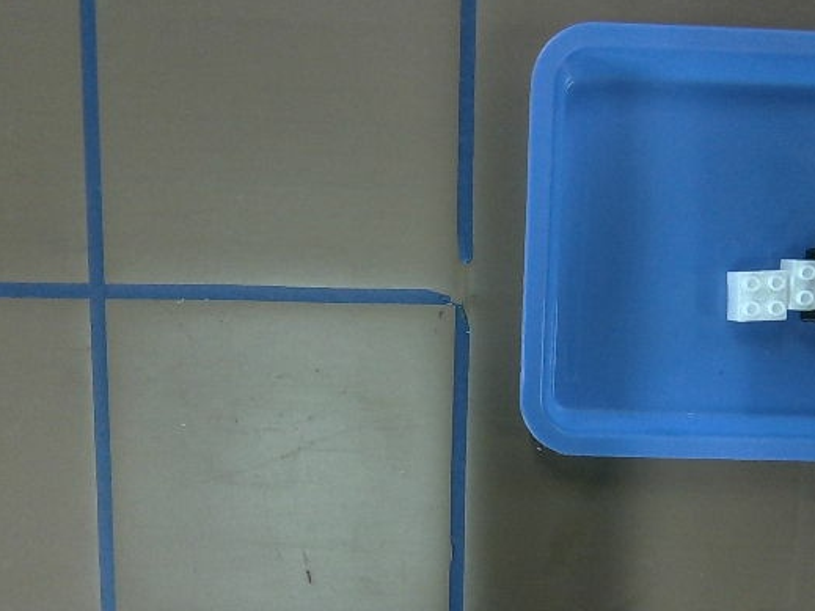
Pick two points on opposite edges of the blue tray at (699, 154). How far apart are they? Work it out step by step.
Actual size ≈ 26.2 cm
Opposite edges: (748, 458), (757, 31)
Apparent size = √((757 − 748)² + (458 − 31)²) = 427 px
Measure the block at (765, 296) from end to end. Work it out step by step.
Actual size ≈ 3.7 cm
Opposite edges: (727, 296), (787, 296)
Apparent size = 787 − 727 = 60 px
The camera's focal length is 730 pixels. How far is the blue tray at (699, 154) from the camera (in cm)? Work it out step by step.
Distance from the camera = focal length × actual size ÷ apparent size = 730 × 26.2 ÷ 427 = 44.8 cm
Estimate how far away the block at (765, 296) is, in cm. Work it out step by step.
Distance from the camera = focal length × actual size ÷ apparent size = 730 × 3.7 ÷ 60 = 45.0 cm
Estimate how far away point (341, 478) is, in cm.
49.5
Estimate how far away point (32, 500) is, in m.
0.492
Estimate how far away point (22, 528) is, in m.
0.494
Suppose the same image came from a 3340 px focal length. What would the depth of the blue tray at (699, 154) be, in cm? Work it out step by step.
Distance from the camera = focal length × actual size ÷ apparent size = 3340 × 26.2 ÷ 427 = 204.9 cm
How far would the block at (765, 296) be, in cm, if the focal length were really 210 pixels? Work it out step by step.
Distance from the camera = focal length × actual size ÷ apparent size = 210 × 3.7 ÷ 60 = 12.9 cm
